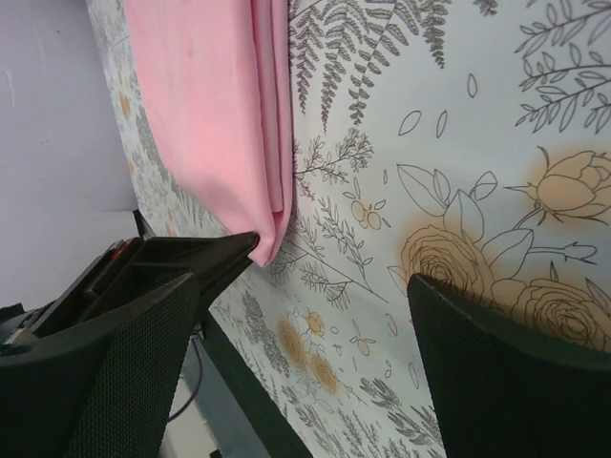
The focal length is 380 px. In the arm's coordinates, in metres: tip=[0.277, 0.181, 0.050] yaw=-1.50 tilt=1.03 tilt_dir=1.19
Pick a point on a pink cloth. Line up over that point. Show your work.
Pink cloth: at (211, 57)
Going straight down, the gripper lands at: (374, 253)
Error right in the image ≈ -0.113 m
Error up in the image ≈ 0.075 m
Image right, in the arm's axes = (cos(yaw), sin(yaw)) = (cos(-1.50), sin(-1.50)) = (0.071, -0.997)
Image up, in the arm's axes = (-sin(yaw), cos(yaw)) = (0.997, 0.071)
Move = error right × image right + error up × image up = -0.113 × (0.071, -0.997) + 0.075 × (0.997, 0.071) = (0.067, 0.118) m
New position = tip + move = (0.277, 0.181) + (0.067, 0.118) = (0.344, 0.299) m
Distance to move = √(0.067² + 0.118²) = 0.136 m
Already lined up (within 0.02 m)? 0.136 ≥ 0.02, so no
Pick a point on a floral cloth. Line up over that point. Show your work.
Floral cloth: at (451, 119)
Going straight down, the gripper lands at: (374, 253)
Error right in the image ≈ 0.029 m
Error up in the image ≈ 0.063 m
Image right, in the arm's axes = (cos(yaw), sin(yaw)) = (cos(-1.50), sin(-1.50)) = (0.071, -0.997)
Image up, in the arm's axes = (-sin(yaw), cos(yaw)) = (0.997, 0.071)
Move = error right × image right + error up × image up = 0.029 × (0.071, -0.997) + 0.063 × (0.997, 0.071) = (0.065, -0.024) m
New position = tip + move = (0.277, 0.181) + (0.065, -0.024) = (0.342, 0.157) m
Distance to move = √(0.065² + (-0.024)²) = 0.069 m
Already lined up (within 0.02 m)? 0.069 ≥ 0.02, so no
